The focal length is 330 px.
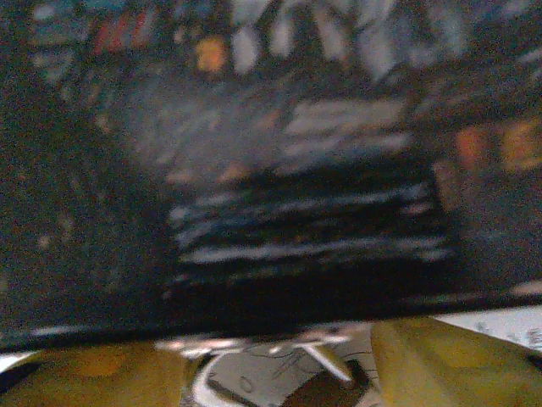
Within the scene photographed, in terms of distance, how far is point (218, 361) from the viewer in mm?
108

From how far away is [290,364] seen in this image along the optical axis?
4.23 inches

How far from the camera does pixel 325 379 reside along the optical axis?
106 mm

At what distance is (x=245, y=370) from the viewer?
0.108 metres

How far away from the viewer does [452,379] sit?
57 mm

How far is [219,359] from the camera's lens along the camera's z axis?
4.27 inches

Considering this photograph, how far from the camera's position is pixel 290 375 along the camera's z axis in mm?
107
